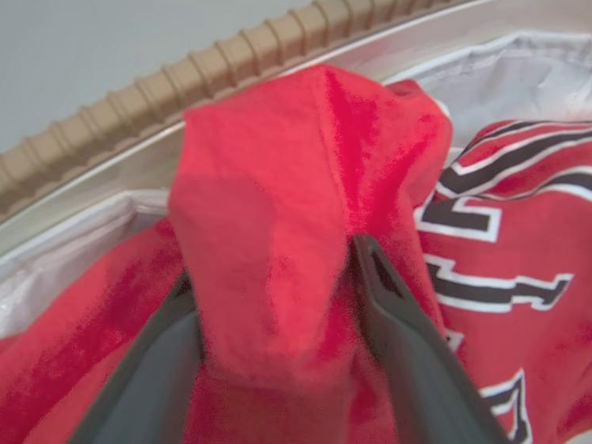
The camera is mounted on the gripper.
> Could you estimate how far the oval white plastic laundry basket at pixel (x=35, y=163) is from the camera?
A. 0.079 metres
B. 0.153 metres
A
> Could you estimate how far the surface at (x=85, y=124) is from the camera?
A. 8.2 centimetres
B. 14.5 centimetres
A
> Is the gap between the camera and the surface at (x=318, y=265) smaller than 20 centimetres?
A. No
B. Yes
B
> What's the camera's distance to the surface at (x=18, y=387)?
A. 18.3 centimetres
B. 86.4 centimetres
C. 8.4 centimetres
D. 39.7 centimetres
C
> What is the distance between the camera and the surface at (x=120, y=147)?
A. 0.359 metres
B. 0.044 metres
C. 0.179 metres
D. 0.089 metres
D
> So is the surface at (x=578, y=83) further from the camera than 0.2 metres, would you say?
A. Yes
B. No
B
